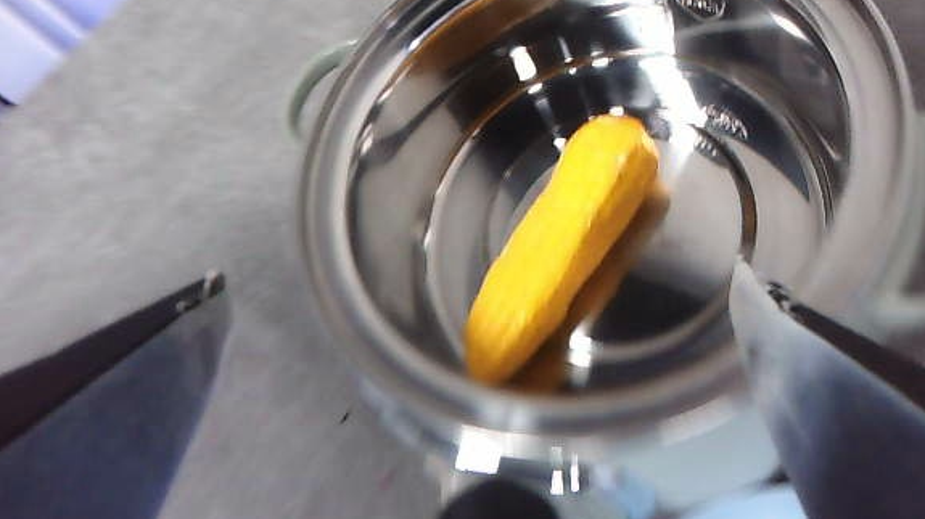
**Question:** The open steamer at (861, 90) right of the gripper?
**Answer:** Yes.

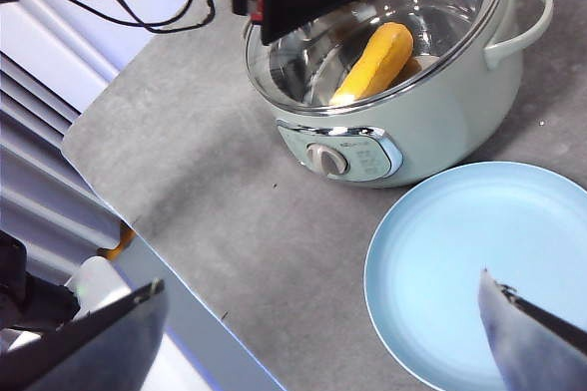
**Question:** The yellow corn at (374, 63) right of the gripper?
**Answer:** Yes.

